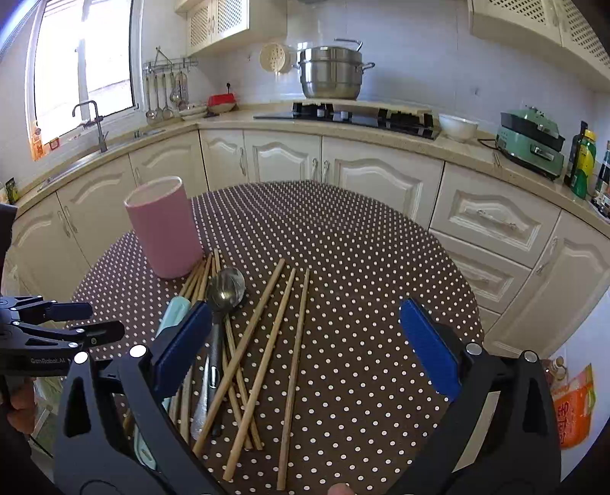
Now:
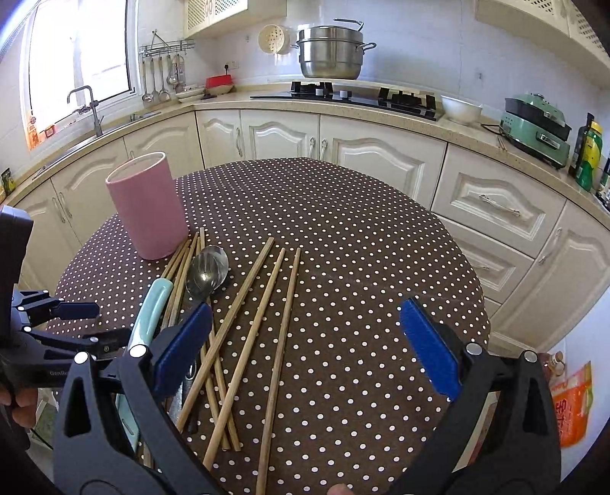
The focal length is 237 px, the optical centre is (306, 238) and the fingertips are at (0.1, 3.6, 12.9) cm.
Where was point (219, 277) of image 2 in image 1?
[237, 296]
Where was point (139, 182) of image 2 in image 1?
[158, 206]
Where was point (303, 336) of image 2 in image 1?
[315, 347]
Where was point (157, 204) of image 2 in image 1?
[176, 228]
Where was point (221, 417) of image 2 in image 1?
[244, 421]
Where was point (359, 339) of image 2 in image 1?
[365, 348]
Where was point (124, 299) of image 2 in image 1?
[143, 316]
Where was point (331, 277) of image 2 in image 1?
[338, 295]
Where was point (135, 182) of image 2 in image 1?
[154, 206]
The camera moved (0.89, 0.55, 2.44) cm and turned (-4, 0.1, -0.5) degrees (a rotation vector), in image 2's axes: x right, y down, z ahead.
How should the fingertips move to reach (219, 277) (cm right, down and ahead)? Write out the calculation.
Same point in image 1: (237, 296)
Lens distortion: small
Without the rotation = (237, 296) rotated by (4, -0.1, 0.5) degrees = (237, 278)
Parallax in x = 237 − 219 = 18 px
Pixels from centre = 237 − 306 = -69 px
Depth = (focal length × move right − pixels from centre × move ahead) ÷ parallax = (237 × 0.89 − (-69) × 2.44) ÷ 18 = (210.93 − (-168.36)) ÷ 18 = 379.29 ÷ 18 = 21.1 cm
Right of the camera ≈ -8.3 cm
Down from the camera ≈ 3.7 cm
From the fingertips = (right, down, depth) − fingertips = (-8.3, 3.7, 21.1) − (0.1, 3.6, 12.9) = (-8.4, 0.1, 8.2) cm
Is that point where the fingertips would close? no
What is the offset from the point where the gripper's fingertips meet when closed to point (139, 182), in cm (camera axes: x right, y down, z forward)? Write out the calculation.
Same point in image 1: (158, 206)
Lens distortion: too large to triangulate
Depth by eye ≈ 17.9 cm
Right of the camera ≈ -15.9 cm
Down from the camera ≈ -5.3 cm
From the fingertips = (right, down, depth) − fingertips = (-15.9, -5.3, 17.9) − (0.1, 3.6, 12.9) = (-16.0, -8.9, 5.0) cm
Is that point where the fingertips would close? no
